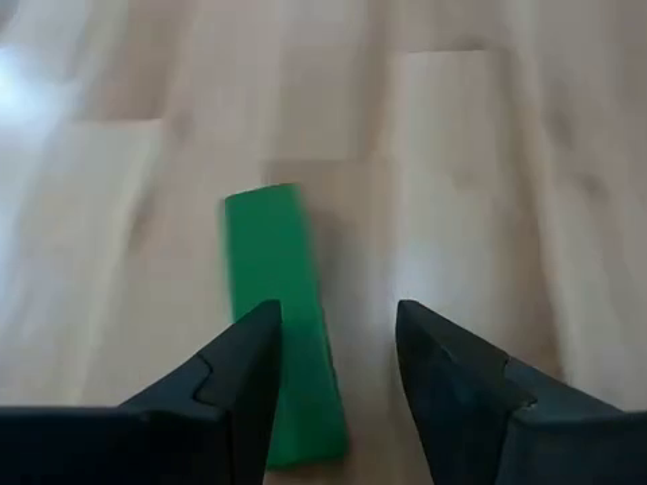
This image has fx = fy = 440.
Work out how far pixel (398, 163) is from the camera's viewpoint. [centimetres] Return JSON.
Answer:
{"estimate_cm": 14.6}
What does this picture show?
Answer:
A green rectangular block lies on a light wood-plank surface, with two dark gripper fingers in the foreground.
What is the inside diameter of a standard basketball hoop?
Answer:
About 45 cm (18 inches)
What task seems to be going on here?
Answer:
Probably picking up a green block
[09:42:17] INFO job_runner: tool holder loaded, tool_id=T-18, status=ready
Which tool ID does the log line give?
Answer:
The tool ID in the log line is T-18.
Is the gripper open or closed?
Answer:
Open
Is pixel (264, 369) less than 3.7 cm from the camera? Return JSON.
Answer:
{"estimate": false}
